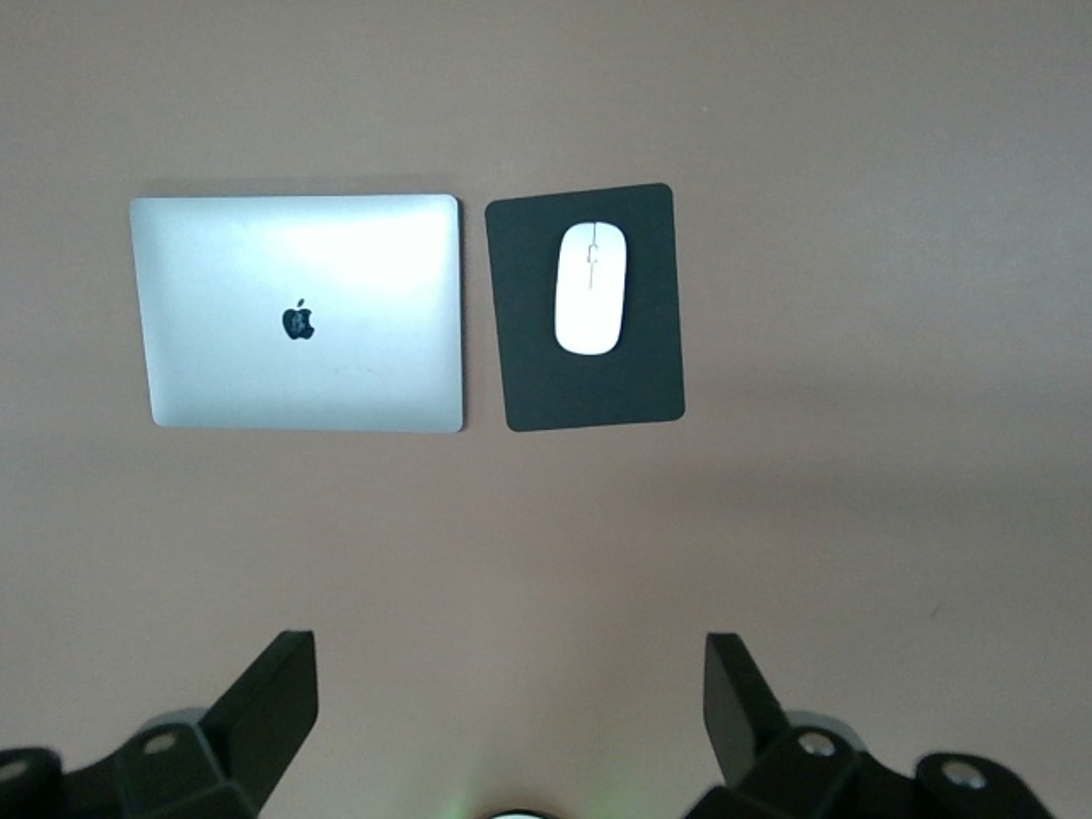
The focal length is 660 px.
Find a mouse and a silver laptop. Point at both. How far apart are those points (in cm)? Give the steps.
Mouse: at (589, 299), depth: about 57.9 cm
Silver laptop: at (297, 311), depth: about 60.3 cm
Difference across the image: about 26.5 cm
Depth difference = 60.3 - 57.9 = 2.4 cm
Straight-line distance = sqrt(difference across the image^2 + depth difference^2) = sqrt(26.5^2 + 2.4^2) = 26.6 cm
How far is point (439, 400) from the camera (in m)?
0.61
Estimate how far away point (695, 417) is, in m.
0.61
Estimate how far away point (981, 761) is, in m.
0.10
